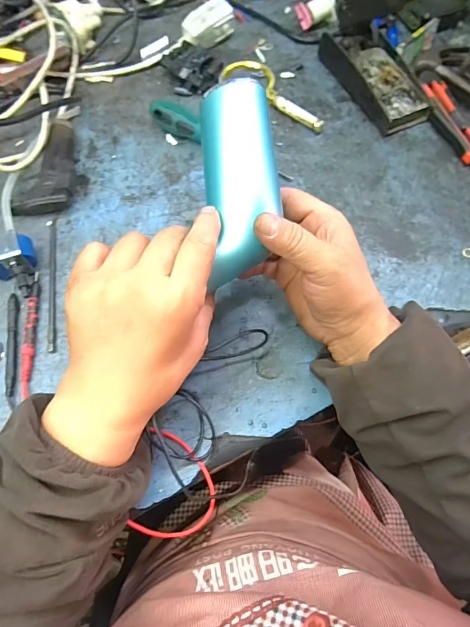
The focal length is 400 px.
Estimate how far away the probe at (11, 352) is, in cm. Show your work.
Edge pixels: (13, 292), (9, 399)
Real size ≈ 10.1 cm
Size in pixels = sqrt((13 - 9)^2 + (399 - 292)^2) = 107 px
Depth = focal length * real size / size in pixels = 400 * 10.1 / 107 = 37.8 cm
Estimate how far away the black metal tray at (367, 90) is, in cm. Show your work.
Edge pixels: (325, 32), (407, 128)
Real size ≈ 16.0 cm
Size in pixels = sqrt((407 - 325)^2 + (128 - 32)^2) = 126 px
Depth = focal length * real size / size in pixels = 400 * 16.0 / 126 = 50.8 cm
